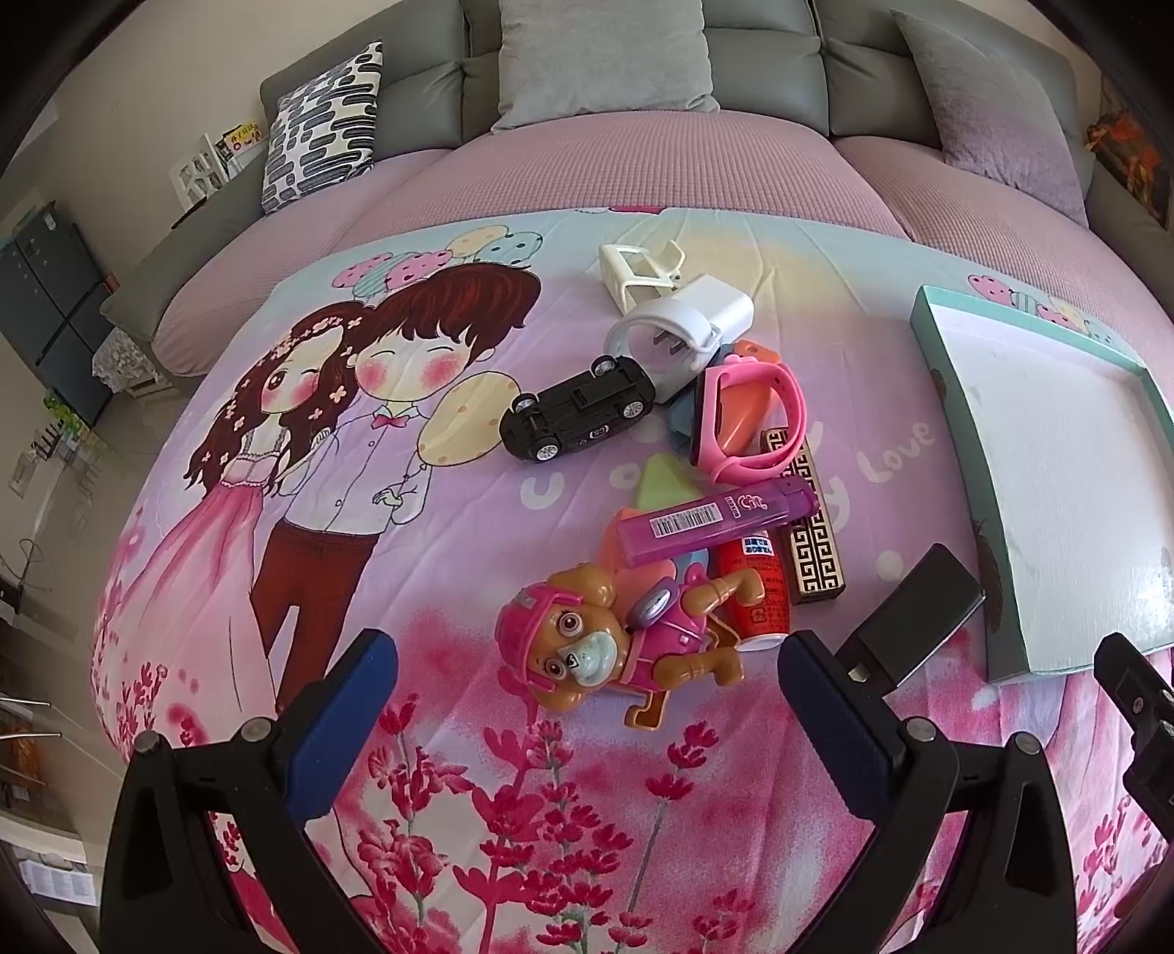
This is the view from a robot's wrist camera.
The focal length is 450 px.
Turn the image a quarter turn counterclockwise. Which of the red tube or the black toy car would then be further left?
the black toy car
If this photo were flipped upside down, would the black toy car appear below the red tube?
yes
